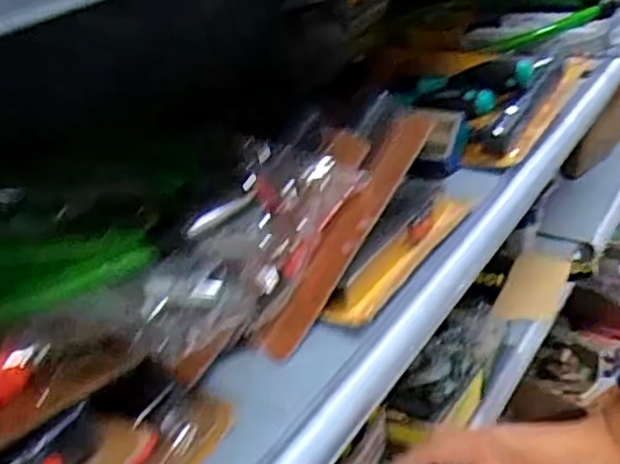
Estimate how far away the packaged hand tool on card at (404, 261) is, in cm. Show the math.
Edges: (453, 198), (337, 325)
True size ~ 13.0 cm
Size in the image = sqrt((453 - 337)**2 + (325 - 198)**2) = 172 px
Focal length ~ 680 px
Depth = focal length * true size / size in the image = 680 * 13.0 / 172 = 51.4 cm
